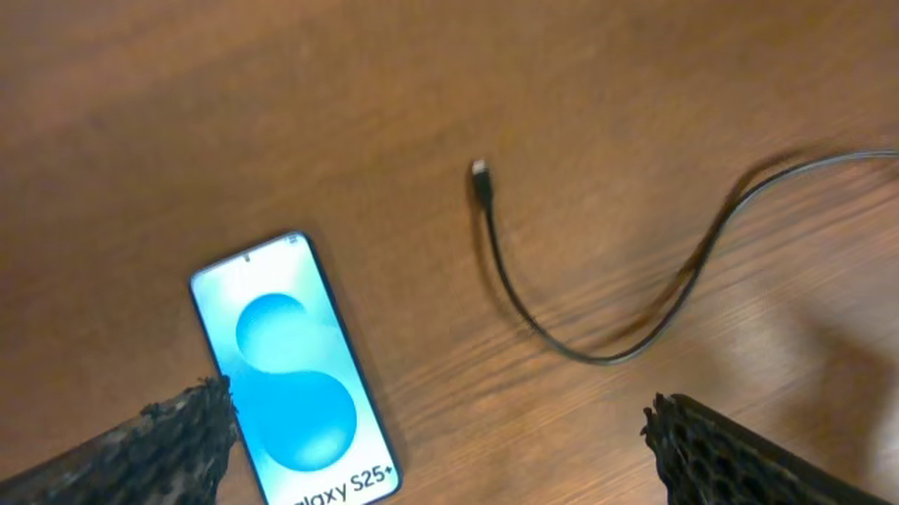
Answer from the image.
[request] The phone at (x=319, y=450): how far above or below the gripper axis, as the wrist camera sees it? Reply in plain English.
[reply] 14.3 cm down.
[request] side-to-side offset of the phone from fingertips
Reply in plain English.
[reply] Just about 7.4 cm left.
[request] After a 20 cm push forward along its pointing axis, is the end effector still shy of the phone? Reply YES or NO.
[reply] NO
